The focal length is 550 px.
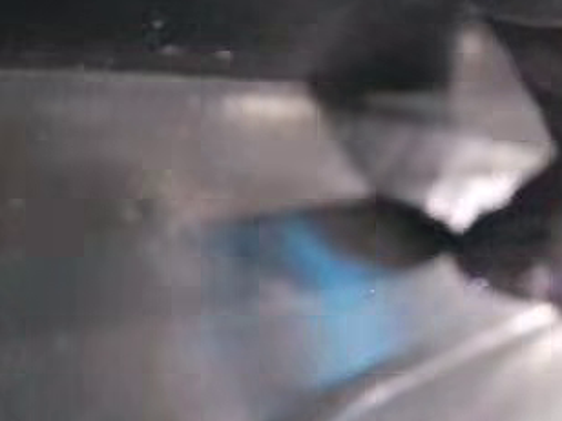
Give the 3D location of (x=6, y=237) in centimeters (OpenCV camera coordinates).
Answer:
(-4.7, 0.5, 9.5)

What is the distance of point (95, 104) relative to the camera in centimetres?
10.3

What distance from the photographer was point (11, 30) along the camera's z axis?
8.8 cm

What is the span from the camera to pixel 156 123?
111 millimetres

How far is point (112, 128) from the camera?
0.11 m

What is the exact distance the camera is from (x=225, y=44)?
0.348ft

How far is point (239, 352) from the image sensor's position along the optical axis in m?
0.12

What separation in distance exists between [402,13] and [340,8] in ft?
0.04

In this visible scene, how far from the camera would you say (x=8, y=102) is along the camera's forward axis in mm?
95

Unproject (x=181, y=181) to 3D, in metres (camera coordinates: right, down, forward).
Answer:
(-0.021, -0.006, 0.118)

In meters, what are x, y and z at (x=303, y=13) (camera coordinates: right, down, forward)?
(0.004, -0.033, 0.104)

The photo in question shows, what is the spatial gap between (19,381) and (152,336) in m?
0.03

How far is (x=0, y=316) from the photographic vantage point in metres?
0.09

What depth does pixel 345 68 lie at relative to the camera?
0.12 metres
